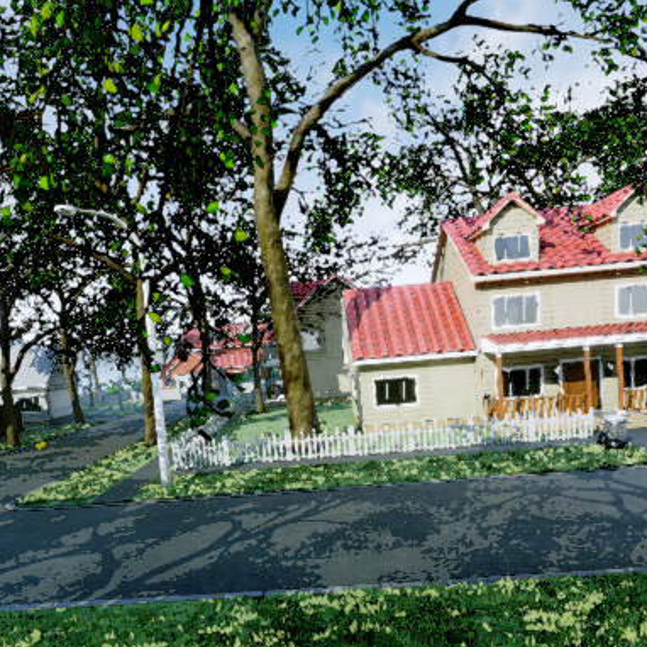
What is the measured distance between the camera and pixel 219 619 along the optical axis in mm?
7485

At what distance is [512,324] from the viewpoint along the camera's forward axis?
76.9ft

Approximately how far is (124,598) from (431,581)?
5.24m

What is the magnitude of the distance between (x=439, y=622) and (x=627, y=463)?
11161 mm

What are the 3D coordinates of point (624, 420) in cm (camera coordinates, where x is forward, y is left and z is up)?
(1771, -951, -323)

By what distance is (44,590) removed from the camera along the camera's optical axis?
29.6ft

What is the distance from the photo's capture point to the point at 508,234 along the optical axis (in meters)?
23.6

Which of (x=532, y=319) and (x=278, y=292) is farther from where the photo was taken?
(x=532, y=319)

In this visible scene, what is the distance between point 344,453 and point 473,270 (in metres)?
9.43

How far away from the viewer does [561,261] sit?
23298mm

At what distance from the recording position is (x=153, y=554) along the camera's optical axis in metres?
10.6

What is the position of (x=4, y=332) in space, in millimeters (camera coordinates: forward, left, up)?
(30610, 18677, -648)

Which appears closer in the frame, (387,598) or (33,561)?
(387,598)

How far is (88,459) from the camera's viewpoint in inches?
930

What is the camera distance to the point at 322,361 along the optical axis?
136 ft

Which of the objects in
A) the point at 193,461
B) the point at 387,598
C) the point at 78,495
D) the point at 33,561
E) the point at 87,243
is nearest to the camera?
the point at 387,598

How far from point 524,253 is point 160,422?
16.2 m

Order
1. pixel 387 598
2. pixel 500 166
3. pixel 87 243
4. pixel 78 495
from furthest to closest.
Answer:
pixel 500 166, pixel 87 243, pixel 78 495, pixel 387 598

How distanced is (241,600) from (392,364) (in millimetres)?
16719

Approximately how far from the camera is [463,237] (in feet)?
84.7

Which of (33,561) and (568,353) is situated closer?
(33,561)

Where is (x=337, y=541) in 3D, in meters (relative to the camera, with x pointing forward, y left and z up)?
(10.78, -0.29, -4.56)

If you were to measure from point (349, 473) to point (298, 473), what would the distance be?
1783mm
